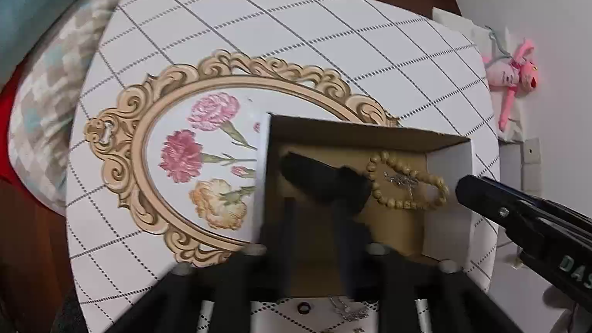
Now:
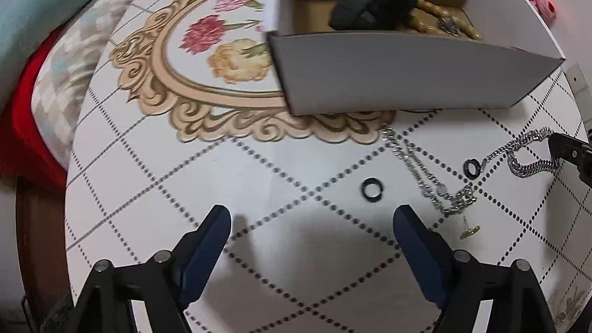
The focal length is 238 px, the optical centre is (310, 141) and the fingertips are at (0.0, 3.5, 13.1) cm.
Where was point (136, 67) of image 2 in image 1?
[118, 169]
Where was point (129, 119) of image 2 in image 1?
[126, 227]
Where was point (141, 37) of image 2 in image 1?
[115, 124]
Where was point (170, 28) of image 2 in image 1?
[146, 127]
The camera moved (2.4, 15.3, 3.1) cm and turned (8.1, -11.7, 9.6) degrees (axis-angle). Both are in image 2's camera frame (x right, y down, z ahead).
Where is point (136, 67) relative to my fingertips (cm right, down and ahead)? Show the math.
Match in image 1: (118, 169)
Lens distortion: too large to triangulate
Depth: about 17.3 cm
Right of the camera: about -16.7 cm
Down from the camera: about -7.1 cm
From the fingertips = (right, down, depth) - fingertips = (-16.7, -7.1, 17.3) - (0.0, 3.5, 13.1) = (-16.7, -10.6, 4.2) cm
Between the fingers? no
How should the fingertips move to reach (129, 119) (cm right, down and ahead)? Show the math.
Match in image 1: (126, 227)
Lens distortion: too large to triangulate
Depth: about 15.3 cm
Right of the camera: about -14.9 cm
Down from the camera: about -1.8 cm
From the fingertips = (right, down, depth) - fingertips = (-14.9, -1.8, 15.3) - (0.0, 3.5, 13.1) = (-14.9, -5.3, 2.2) cm
Between the fingers? no
